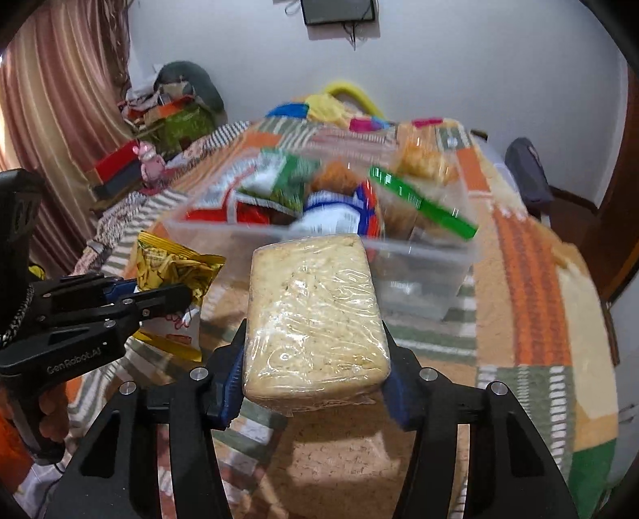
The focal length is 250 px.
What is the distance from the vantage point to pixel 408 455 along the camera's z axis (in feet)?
0.350

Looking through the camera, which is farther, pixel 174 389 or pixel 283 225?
pixel 283 225

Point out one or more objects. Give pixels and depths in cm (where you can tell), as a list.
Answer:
- box (420, 276): 15.1 cm
- curtain (55, 118)
- plastic-wrapped cake block (315, 313): 9.3 cm
- chip bag (173, 268): 14.6 cm

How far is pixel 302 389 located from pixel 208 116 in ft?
6.523

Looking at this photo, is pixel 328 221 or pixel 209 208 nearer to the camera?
pixel 328 221

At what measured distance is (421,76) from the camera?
3.517ft

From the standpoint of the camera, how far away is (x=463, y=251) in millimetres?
130

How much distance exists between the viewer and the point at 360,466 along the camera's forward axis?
10.7 cm

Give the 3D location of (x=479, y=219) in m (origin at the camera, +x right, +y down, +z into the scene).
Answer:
(0.180, -0.046, 0.237)

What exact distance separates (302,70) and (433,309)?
161.1cm

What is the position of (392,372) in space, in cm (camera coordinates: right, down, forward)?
(2.6, 3.9, 7.8)

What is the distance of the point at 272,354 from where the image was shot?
84 millimetres

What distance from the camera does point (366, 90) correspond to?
4.076ft

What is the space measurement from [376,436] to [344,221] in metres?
0.145

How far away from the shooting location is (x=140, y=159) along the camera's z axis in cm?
86.2

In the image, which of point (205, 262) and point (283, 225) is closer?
point (205, 262)

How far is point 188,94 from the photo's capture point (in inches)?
49.98

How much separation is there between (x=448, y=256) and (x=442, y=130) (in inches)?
23.68
